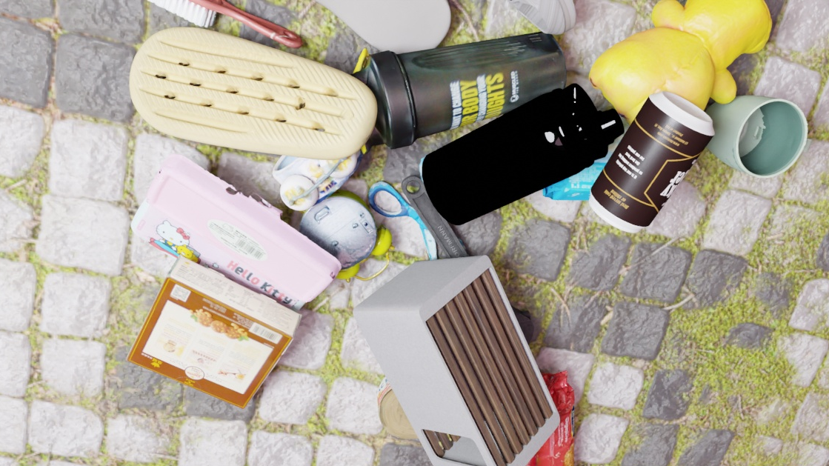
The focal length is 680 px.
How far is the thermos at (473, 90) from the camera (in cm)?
69.8
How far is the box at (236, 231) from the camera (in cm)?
72.0
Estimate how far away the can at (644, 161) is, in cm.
67.2
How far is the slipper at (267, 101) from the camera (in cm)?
66.5
